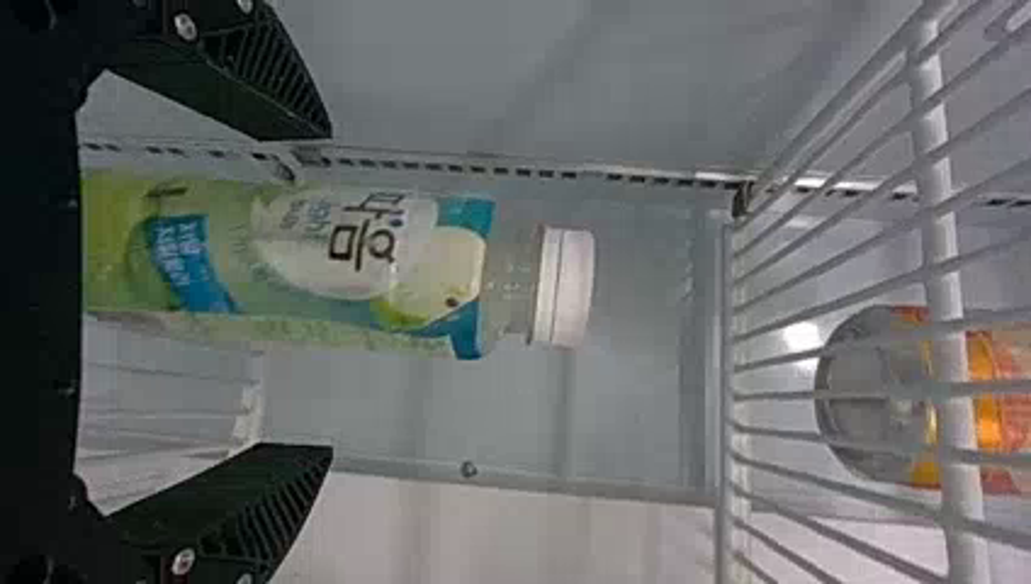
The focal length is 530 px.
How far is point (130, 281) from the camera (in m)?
0.163
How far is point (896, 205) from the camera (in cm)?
31.8
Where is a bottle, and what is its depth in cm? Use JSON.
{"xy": [402, 271], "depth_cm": 15.5}
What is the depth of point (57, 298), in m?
0.075
